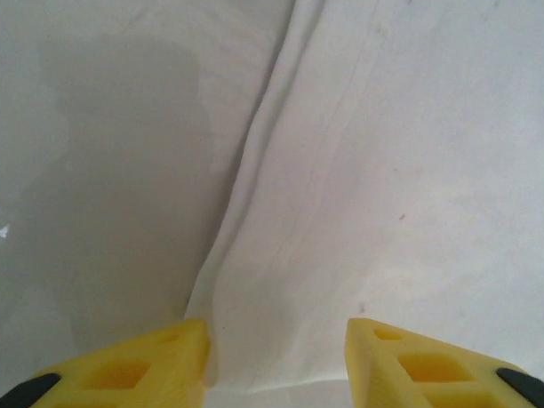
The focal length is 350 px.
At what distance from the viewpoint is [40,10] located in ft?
0.217

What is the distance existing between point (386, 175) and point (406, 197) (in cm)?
1.2

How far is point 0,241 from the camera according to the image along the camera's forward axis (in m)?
0.075

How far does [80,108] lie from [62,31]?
15 millimetres

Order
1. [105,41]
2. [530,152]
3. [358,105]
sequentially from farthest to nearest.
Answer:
[530,152]
[358,105]
[105,41]

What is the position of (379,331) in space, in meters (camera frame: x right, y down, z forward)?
(0.025, 0.030, 0.082)

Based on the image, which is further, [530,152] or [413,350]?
[530,152]

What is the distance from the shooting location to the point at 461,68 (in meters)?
0.103

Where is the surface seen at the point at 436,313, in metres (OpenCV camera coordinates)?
(0.062, 0.041, 0.131)

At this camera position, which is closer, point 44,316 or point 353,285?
point 44,316

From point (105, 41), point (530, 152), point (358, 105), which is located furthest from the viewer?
point (530, 152)

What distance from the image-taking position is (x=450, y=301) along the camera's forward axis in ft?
0.432

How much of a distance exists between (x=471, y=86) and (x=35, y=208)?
12.2 centimetres

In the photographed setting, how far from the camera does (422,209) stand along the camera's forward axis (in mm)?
113

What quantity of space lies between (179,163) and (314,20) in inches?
1.86

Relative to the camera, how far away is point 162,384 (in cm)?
6.1

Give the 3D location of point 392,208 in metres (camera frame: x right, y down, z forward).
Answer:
(0.037, 0.001, 0.109)

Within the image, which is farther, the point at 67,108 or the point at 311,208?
the point at 311,208

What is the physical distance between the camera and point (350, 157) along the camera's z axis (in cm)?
9.9

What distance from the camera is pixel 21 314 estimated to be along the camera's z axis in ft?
0.264

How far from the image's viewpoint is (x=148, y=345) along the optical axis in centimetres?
7.5

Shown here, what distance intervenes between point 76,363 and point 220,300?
38 millimetres
